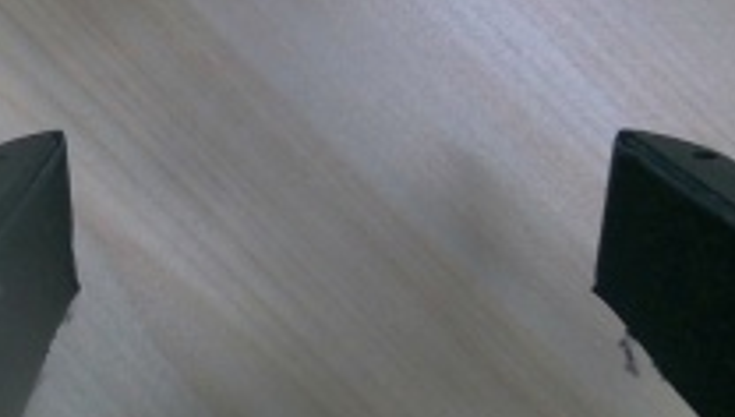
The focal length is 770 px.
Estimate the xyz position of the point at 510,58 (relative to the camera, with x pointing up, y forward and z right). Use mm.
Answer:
(26, 133, 24)

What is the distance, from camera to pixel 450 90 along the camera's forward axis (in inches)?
5.23

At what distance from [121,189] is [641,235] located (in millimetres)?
82

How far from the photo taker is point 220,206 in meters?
0.131

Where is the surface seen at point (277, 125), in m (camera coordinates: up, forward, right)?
(0.014, 0.131, -0.016)

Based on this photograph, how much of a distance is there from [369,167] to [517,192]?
2.6cm

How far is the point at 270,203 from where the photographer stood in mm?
132

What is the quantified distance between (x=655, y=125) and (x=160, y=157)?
8.5 cm

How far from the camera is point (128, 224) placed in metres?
0.130

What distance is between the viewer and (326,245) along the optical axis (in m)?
0.133

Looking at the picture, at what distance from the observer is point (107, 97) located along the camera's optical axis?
0.127 m

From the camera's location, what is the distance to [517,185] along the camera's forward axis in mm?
136

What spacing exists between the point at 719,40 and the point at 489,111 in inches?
1.60

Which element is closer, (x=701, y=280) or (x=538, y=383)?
(x=701, y=280)

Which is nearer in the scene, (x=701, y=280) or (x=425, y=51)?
(x=701, y=280)

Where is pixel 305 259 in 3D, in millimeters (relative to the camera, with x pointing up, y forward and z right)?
(-9, 133, -11)

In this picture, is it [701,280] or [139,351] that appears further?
[139,351]

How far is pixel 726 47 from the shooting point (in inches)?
5.38

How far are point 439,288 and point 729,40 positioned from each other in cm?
6.5

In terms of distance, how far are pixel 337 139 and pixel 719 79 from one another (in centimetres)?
6.6

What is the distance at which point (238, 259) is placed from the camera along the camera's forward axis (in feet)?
0.434
